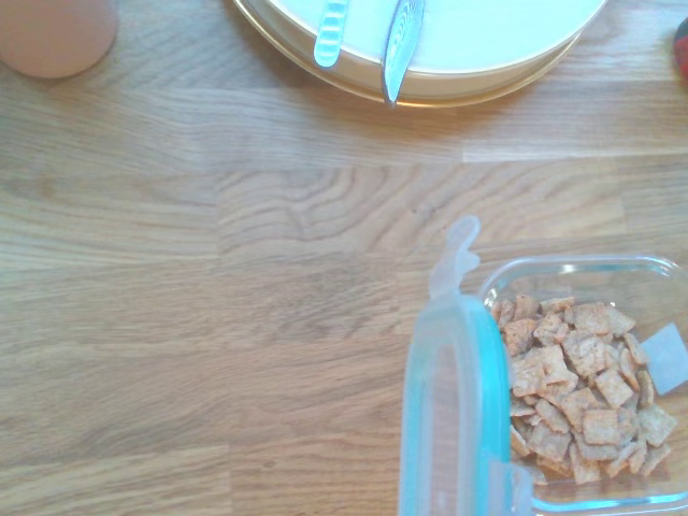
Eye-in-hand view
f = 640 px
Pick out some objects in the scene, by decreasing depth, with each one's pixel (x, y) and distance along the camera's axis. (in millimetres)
cereal square: [593, 318]; 377 mm
cereal square: [620, 324]; 377 mm
cereal square: [526, 306]; 369 mm
white plate: [458, 37]; 361 mm
cereal square: [656, 425]; 361 mm
cereal square: [518, 334]; 361 mm
cereal square: [586, 352]; 360 mm
cereal square: [610, 383]; 359 mm
cereal square: [655, 457]; 358 mm
cereal square: [576, 403]; 351 mm
silver knife: [406, 23]; 350 mm
cereal square: [585, 471]; 349 mm
cereal square: [550, 415]; 349 mm
cereal square: [543, 441]; 348 mm
cereal square: [600, 427]; 347 mm
silver knife: [327, 47]; 343 mm

